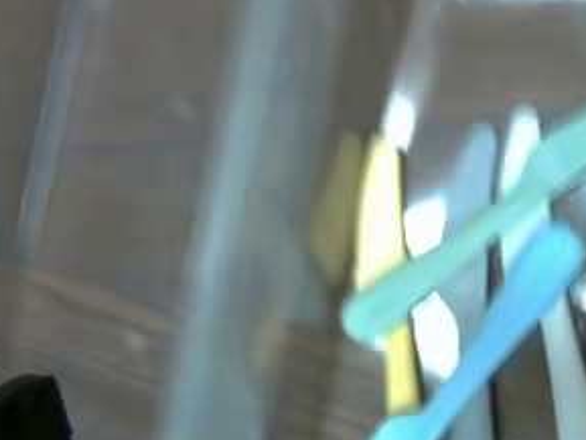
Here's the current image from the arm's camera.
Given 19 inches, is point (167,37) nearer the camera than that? yes
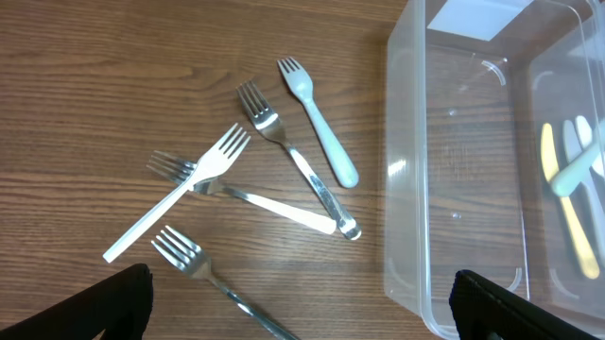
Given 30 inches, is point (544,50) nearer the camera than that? yes
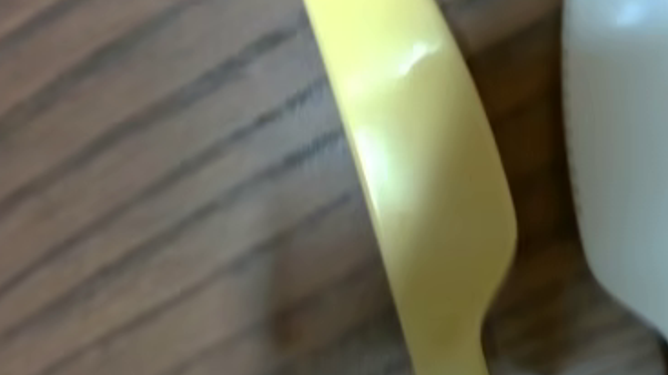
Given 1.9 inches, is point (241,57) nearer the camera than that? no
